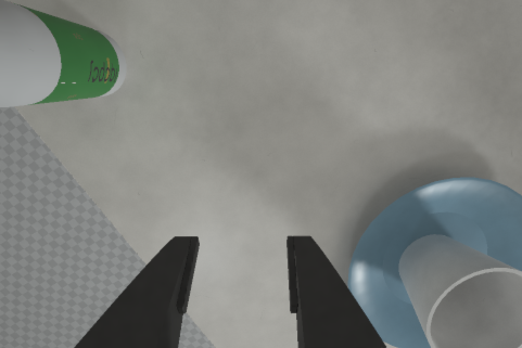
tool tip to the bottle (cm) ... 12.8
the cup axial distance ahead of gripper (cm) ... 6.8
fingertip plane to the plate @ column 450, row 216 (cm) ... 13.0
pixel column 520, row 40 forward separation from the fingertips along the tool axis (cm) ... 19.6
